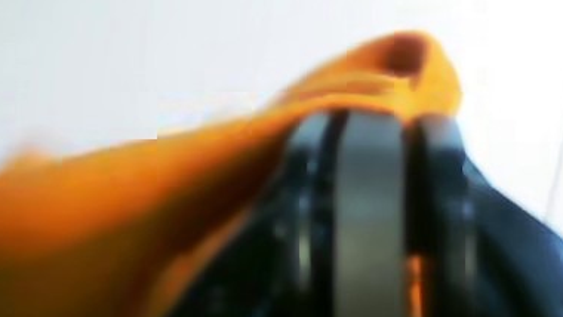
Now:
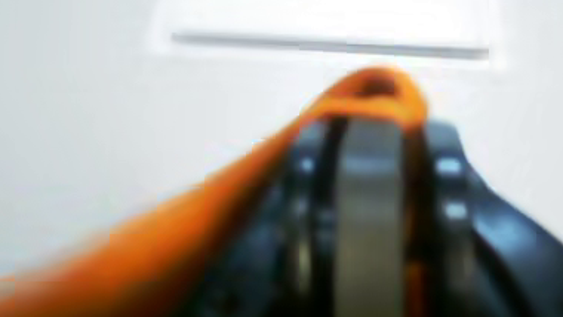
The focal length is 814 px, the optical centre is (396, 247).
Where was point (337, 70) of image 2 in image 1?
out of view
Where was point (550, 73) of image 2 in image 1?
out of view
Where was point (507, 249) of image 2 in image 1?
on the gripper
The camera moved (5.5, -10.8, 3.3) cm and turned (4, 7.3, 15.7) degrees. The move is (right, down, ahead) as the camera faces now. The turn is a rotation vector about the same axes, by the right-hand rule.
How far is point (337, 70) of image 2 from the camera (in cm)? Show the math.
Same point in image 1: out of view, so can't triangulate
Depth ≈ 51.2 cm
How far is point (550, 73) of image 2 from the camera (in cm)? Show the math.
Same point in image 1: out of view, so can't triangulate
Depth ≈ 52.4 cm
